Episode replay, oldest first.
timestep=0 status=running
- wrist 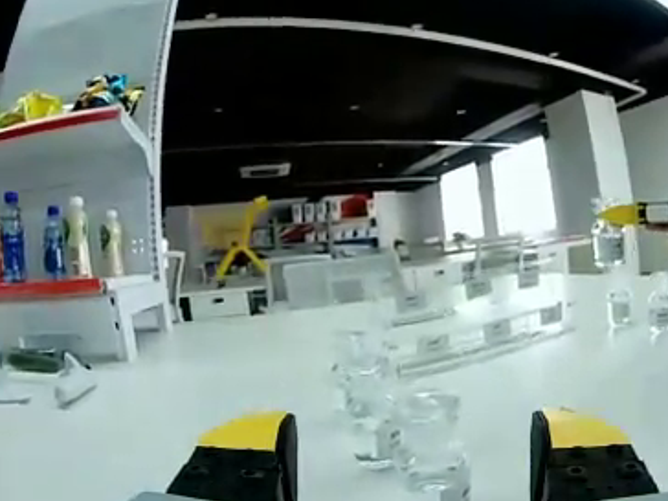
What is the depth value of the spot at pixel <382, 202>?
19.5 ft
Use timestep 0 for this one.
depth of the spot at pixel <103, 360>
2.3 ft
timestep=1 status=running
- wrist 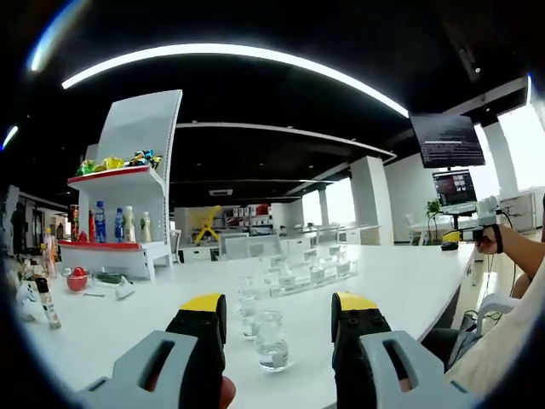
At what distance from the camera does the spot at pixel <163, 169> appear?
3.2 ft
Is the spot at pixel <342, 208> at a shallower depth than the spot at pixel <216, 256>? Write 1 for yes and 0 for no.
0
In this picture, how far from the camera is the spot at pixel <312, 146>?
13.2 ft
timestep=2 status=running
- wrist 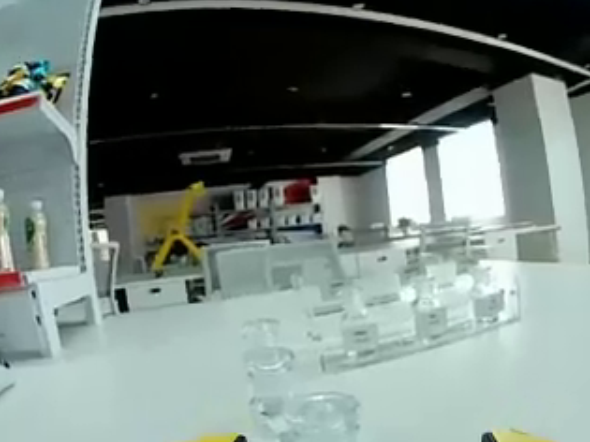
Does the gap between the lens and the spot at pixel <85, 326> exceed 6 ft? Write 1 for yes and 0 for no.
0
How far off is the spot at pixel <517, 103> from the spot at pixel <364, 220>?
9.7 ft
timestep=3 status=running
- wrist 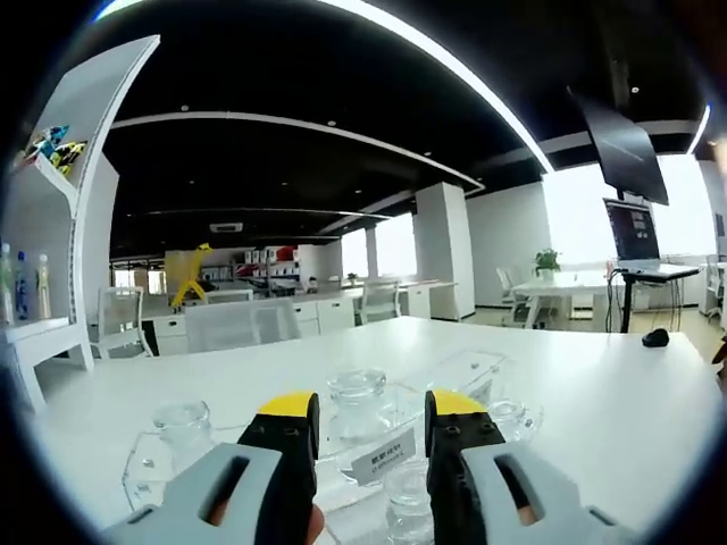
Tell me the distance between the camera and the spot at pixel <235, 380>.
1.5 ft
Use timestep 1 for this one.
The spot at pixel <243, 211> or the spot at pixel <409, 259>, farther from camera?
the spot at pixel <243, 211>
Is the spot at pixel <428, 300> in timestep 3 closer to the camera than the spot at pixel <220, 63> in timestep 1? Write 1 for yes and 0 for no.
0
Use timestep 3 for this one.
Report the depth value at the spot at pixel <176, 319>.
4.9 ft
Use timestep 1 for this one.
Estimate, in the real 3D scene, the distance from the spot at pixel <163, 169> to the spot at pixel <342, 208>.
18.5 ft
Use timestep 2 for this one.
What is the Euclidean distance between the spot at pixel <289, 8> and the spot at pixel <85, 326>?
9.0 ft
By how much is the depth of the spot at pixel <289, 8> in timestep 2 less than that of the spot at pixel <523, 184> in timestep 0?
8.1 ft
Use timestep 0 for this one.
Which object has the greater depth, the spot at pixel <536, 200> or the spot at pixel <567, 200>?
the spot at pixel <536, 200>
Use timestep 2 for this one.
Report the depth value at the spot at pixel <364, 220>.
20.3 ft
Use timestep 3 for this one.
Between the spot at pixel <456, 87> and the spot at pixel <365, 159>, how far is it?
5.9 ft
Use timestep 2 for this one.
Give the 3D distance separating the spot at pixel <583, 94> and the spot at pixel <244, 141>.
16.6 ft
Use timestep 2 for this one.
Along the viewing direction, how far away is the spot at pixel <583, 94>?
14.3 ft
